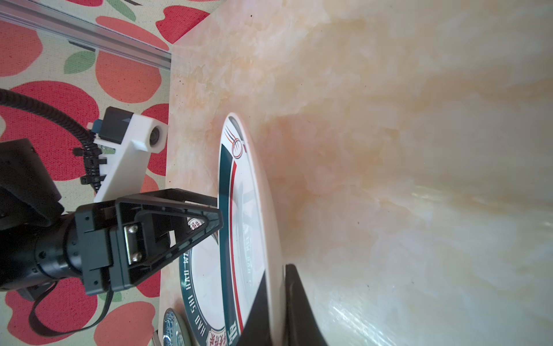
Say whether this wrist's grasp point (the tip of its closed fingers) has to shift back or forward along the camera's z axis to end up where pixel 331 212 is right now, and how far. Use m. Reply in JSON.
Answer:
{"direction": "forward", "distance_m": 0.065}

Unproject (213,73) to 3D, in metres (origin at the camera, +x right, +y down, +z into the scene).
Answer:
(-0.103, -0.135, 0.303)

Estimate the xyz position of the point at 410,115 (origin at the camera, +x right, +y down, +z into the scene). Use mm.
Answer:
(82, -29, 121)

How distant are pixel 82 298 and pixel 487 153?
732 mm

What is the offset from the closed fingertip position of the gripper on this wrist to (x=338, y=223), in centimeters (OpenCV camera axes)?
(4.9, -0.7, 6.0)

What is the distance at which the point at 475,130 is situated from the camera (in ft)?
0.331

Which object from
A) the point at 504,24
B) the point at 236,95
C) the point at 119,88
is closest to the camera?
the point at 504,24

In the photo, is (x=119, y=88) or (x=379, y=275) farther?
(x=119, y=88)

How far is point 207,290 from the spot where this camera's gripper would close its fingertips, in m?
0.273

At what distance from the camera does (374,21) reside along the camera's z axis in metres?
0.136

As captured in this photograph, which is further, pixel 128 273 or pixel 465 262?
pixel 128 273

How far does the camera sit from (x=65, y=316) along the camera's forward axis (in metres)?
0.437

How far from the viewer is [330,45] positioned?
16.1 centimetres

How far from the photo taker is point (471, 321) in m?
0.102

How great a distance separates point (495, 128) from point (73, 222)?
12.22 inches

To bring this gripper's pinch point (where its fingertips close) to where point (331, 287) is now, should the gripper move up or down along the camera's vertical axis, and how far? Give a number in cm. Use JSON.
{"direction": "down", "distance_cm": 4.4}

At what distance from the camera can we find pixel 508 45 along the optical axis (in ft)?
0.304

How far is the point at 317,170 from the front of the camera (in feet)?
0.555

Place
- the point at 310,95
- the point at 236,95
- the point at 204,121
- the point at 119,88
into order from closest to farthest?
the point at 310,95 → the point at 236,95 → the point at 204,121 → the point at 119,88

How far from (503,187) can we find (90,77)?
64.8 cm

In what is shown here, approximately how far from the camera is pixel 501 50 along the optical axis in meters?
0.094

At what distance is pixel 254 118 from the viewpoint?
0.231m

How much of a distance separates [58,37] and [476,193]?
2.179ft

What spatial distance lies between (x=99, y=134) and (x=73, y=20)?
0.379 metres

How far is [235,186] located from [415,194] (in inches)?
4.97

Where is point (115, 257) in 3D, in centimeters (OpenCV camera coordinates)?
(-12.8, 6.7, 15.1)
